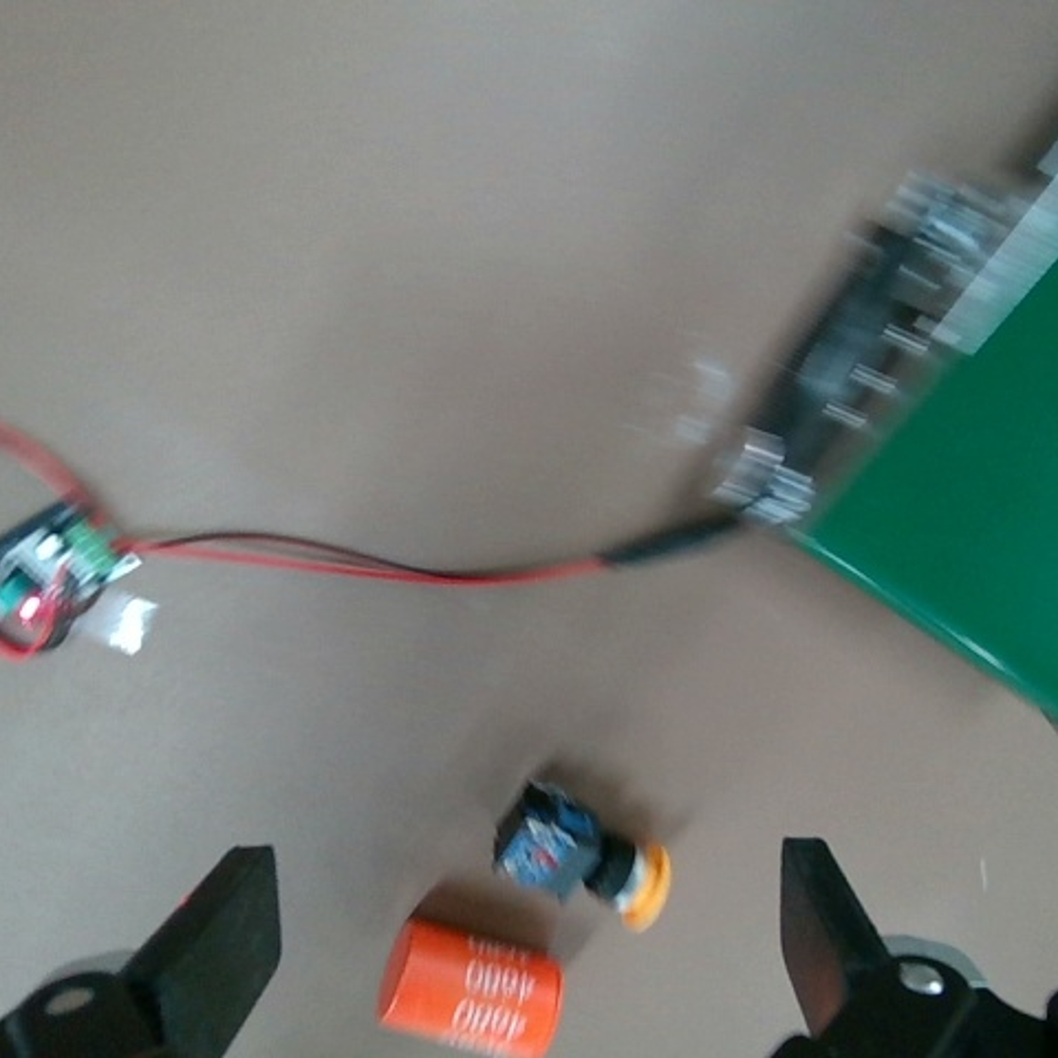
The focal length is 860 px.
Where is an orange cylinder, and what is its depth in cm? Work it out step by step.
Location: (457, 990)
Edges: (387, 969), (559, 1017)
Span in pixels = √((559 - 387)² + (1017 - 969)²) = 179 px
Physical span ≈ 8.6 cm
Distance = focal length × physical span / span in pixels = 860 × 8.6 / 179 = 41.3 cm
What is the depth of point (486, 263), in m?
0.305
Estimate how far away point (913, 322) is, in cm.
27.0
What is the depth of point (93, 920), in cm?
41.0
